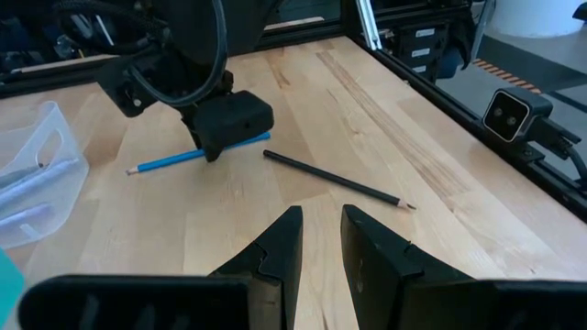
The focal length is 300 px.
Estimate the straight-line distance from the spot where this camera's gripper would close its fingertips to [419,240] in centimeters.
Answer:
16.2

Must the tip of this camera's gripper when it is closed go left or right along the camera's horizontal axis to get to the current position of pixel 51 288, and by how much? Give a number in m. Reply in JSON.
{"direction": "left", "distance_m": 0.039}

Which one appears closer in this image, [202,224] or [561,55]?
[202,224]

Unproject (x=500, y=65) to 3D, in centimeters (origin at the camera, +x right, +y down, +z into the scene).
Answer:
(153.6, -77.3, 221.4)

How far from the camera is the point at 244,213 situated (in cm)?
27.9

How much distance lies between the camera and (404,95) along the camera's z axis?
424 mm

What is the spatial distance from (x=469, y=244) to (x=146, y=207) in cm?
29.5

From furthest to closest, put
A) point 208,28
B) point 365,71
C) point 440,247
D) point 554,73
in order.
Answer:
1. point 554,73
2. point 365,71
3. point 440,247
4. point 208,28

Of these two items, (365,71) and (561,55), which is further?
(561,55)

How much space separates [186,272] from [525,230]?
0.901 feet

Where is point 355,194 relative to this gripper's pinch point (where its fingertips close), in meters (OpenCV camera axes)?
(0.047, 0.007, 0.176)

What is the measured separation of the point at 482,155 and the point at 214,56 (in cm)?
28.5

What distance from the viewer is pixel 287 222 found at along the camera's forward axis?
0.290 feet

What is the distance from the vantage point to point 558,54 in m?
2.180

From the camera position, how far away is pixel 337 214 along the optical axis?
268mm

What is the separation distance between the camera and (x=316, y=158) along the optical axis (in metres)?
0.333

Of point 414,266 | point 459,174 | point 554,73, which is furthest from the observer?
point 554,73

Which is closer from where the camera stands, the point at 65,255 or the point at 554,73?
the point at 65,255

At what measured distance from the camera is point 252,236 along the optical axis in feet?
0.848

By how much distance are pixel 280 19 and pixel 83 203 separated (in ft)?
1.789

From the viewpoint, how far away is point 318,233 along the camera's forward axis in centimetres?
25.4

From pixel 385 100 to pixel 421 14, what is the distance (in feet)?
1.183

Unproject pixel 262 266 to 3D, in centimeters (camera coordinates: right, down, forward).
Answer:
(-0.7, 2.0, 6.2)

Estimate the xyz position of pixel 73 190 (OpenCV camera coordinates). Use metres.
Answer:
(-0.242, 0.024, 0.319)

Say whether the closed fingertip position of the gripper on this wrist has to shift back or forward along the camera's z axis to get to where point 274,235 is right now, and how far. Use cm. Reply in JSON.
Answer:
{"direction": "back", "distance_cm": 3.1}

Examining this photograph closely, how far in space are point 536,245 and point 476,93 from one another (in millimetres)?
2094

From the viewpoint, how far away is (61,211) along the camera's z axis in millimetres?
298
